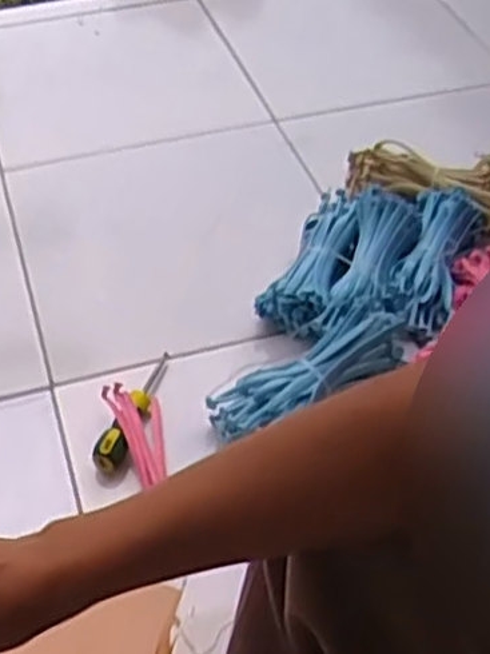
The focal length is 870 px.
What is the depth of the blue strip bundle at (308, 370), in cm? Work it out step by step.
Endpoints: (209, 417), (404, 329)
Actual size ≈ 21.8 cm
Size in pixels = √((404 − 209)² + (417 − 329)²) = 214 px
Distance = focal length × actual size ÷ size in pixels = 870 × 21.8 ÷ 214 = 88.6 cm
